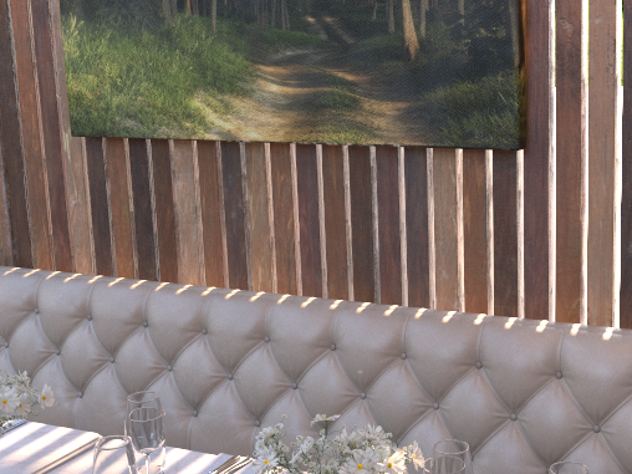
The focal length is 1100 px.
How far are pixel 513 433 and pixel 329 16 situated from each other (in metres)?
1.34

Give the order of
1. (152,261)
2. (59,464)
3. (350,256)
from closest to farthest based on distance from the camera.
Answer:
(59,464) → (350,256) → (152,261)

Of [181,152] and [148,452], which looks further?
[181,152]

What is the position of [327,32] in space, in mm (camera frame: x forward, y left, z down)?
(3320, -37, -615)

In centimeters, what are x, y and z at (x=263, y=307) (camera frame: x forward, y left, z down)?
(352, 17, 23)

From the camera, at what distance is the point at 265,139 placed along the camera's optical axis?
11.5 ft

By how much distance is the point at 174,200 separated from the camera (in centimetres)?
384

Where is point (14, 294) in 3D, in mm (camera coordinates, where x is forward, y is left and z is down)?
(3992, 1067, 203)

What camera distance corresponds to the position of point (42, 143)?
4.09 m

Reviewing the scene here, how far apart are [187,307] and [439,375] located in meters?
0.92

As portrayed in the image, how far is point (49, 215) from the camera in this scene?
163 inches

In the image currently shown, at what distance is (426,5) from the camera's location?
10.3 feet

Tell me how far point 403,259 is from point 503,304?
36 centimetres

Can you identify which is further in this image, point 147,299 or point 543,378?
point 147,299

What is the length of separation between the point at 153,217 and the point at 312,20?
0.99 meters

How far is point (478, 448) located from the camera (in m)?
3.12

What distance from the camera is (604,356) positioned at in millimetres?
2947

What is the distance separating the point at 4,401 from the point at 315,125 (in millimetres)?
1323

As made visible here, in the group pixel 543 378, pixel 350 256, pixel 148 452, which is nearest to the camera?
pixel 148 452

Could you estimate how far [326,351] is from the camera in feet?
11.1

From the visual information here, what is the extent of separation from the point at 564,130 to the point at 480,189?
0.32 meters

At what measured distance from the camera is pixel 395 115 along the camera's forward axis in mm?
3262
